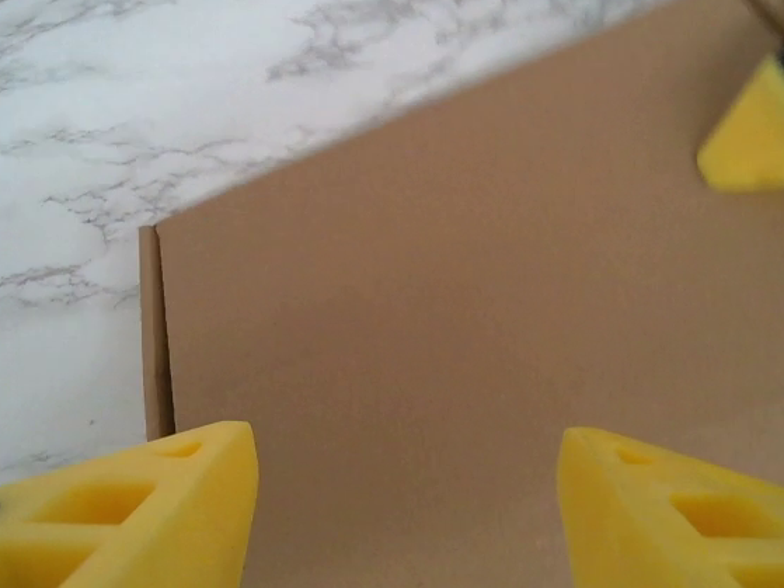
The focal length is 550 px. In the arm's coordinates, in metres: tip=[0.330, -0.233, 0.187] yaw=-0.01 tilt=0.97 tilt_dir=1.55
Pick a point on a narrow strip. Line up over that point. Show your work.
Narrow strip: at (150, 334)
Going straight down, the gripper lands at: (404, 498)
Gap right in the image ~ -0.112 m
Gap up in the image ~ 0.069 m
Image right, in the arm's axes = (cos(yaw), sin(yaw)) = (cos(-0.01), sin(-0.01)) = (1.000, -0.010)
Image up, in the arm's axes = (-sin(yaw), cos(yaw)) = (0.010, 1.000)
Move = gap right * image right + gap up * image up = -0.112 * (1.000, -0.010) + 0.069 * (0.010, 1.000) = (-0.111, 0.070) m
Goal = tip + move = (0.330, -0.233) + (-0.111, 0.070) = (0.219, -0.163) m
Length of the move = sqrt((-0.111)**2 + 0.070**2) = 0.131 m
Lined up before the move (within 0.02 m)? 0.131 >= 0.02, so no
